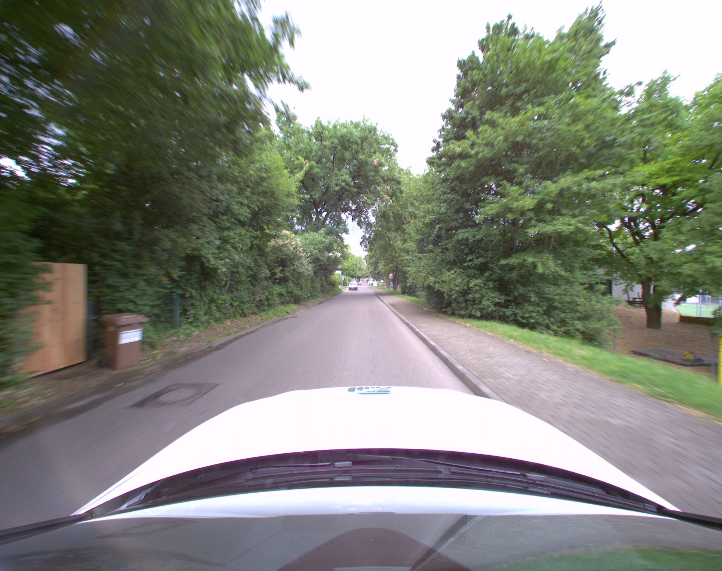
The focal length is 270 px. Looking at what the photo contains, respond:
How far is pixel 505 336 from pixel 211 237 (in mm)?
7816

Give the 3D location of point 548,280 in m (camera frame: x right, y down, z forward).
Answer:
(6.98, -0.11, 10.34)

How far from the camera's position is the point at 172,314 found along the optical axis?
23.4 ft

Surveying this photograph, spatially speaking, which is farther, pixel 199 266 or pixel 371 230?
pixel 371 230

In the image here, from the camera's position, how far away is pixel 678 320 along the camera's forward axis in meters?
19.1

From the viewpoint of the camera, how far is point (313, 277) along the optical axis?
67.9 ft

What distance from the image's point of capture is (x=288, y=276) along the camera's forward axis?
16.0 m

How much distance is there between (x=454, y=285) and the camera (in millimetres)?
11111

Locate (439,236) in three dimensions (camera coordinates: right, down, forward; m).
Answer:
(3.51, -2.25, 12.99)

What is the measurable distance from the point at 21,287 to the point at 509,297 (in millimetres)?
12059

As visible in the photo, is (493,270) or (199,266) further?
(493,270)

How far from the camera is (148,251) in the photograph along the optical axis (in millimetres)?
5331

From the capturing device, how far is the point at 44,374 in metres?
4.18

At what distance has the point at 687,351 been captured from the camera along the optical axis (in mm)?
11732

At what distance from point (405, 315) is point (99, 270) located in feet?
34.5

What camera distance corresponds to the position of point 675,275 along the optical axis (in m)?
10.3

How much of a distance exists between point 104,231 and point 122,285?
1.06m

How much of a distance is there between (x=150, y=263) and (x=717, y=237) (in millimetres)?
17078

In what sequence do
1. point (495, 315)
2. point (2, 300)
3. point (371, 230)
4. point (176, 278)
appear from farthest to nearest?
point (371, 230), point (495, 315), point (176, 278), point (2, 300)

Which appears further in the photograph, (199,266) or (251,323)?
(251,323)

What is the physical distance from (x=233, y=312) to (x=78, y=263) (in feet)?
16.6

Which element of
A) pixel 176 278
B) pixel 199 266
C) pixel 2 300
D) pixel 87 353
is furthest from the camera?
pixel 199 266

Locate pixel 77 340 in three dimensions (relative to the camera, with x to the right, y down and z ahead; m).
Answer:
(-5.05, 0.97, 4.72)
